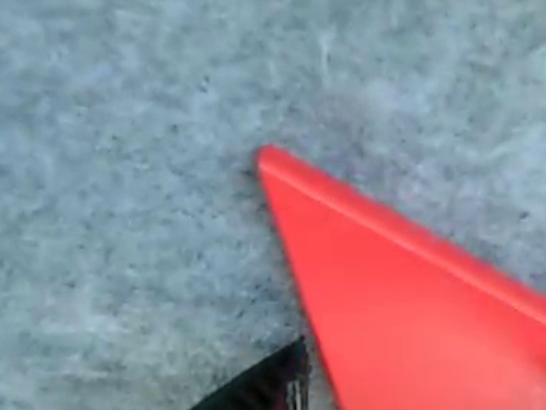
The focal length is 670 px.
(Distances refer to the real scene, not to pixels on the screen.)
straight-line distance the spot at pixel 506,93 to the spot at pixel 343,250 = 3.4 cm
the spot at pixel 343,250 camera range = 10.5 cm
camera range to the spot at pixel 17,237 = 11.7 cm
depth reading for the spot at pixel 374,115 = 10.2 cm
